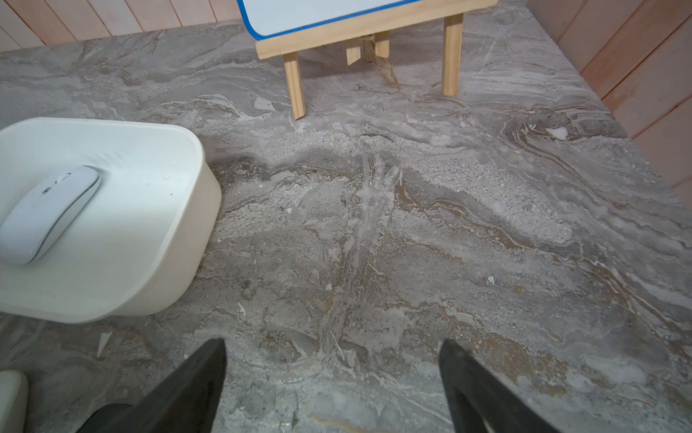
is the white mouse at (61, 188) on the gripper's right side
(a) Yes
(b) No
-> (b)
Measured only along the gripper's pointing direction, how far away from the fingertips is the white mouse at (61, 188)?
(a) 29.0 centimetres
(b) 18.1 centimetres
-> (b)
